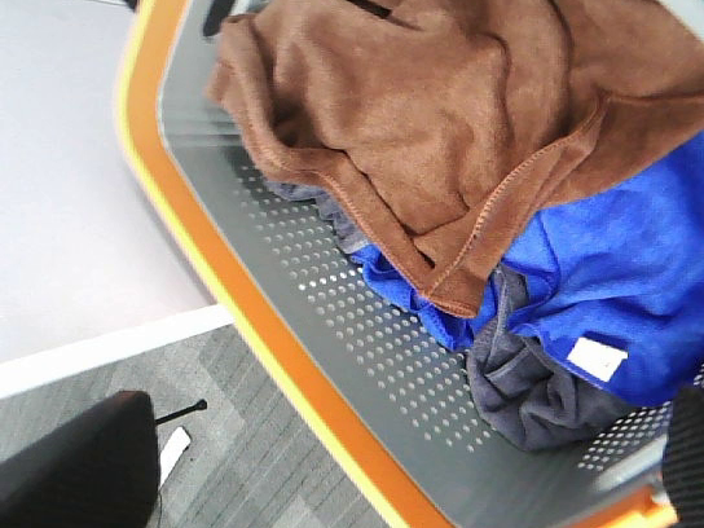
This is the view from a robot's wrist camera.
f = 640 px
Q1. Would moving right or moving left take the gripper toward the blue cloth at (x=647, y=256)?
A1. right

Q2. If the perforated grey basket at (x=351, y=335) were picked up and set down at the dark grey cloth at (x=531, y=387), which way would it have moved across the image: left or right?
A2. right

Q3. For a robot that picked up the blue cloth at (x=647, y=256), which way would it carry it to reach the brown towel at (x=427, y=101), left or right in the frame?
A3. left

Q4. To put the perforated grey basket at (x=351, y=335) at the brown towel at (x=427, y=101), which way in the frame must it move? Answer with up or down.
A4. up

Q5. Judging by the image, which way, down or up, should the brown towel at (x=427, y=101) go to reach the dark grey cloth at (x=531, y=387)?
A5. down

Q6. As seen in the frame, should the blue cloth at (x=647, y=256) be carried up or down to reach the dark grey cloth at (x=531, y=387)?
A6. down

